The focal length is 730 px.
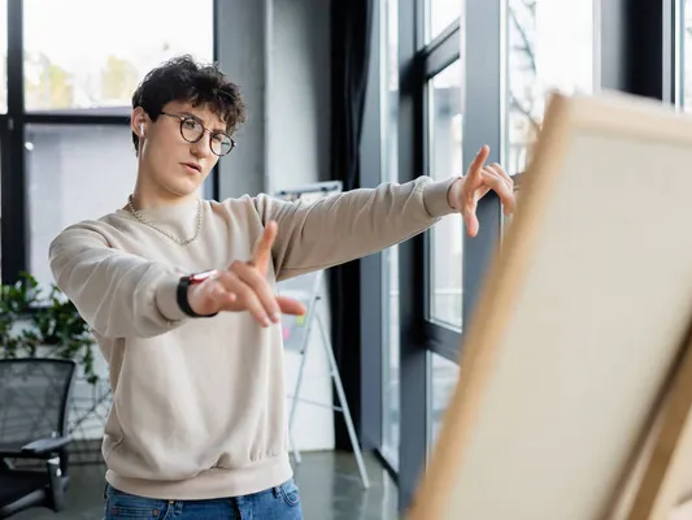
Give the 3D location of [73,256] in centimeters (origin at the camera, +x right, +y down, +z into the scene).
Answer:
(-41, 0, 111)

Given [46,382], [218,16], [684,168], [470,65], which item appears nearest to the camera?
[684,168]

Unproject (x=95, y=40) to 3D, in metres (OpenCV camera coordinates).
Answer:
(-1.77, -1.55, 5.19)

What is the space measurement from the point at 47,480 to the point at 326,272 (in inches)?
88.0

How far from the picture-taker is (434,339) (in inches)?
137

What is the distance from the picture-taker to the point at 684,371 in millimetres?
685

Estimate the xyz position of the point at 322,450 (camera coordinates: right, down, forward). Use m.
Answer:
(-0.16, 1.26, 4.87)

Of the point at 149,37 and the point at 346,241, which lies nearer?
the point at 346,241

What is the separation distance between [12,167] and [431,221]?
4.62 metres

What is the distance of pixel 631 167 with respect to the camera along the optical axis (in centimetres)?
54

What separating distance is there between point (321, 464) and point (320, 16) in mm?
2937

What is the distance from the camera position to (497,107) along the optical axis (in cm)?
270

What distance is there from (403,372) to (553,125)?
10.9ft

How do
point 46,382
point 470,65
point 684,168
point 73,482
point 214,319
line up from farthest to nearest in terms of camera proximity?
point 73,482 → point 46,382 → point 470,65 → point 214,319 → point 684,168

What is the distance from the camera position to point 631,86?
69.2 inches

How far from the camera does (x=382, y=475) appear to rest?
432 cm

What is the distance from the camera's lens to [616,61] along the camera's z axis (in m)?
1.76

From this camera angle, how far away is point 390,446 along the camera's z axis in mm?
4671

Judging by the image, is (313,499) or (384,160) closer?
(313,499)

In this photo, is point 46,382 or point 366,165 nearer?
point 46,382

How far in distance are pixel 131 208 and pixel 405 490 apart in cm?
278

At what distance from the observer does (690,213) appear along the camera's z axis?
0.62m

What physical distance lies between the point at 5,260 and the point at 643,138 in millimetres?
5274
